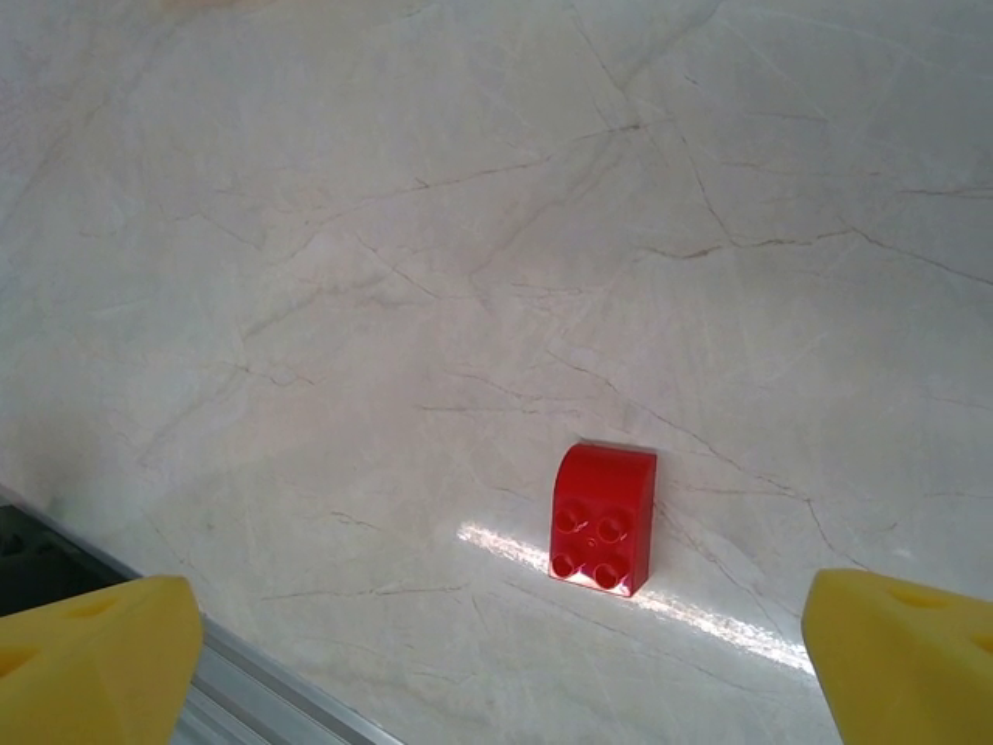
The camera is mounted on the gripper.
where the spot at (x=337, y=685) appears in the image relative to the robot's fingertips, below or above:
below
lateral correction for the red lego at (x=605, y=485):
right
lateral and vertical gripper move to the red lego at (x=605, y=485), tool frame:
0.039 meters to the right; 0.057 meters down
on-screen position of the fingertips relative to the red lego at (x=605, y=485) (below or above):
below
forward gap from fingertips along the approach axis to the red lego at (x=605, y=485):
0.107 meters
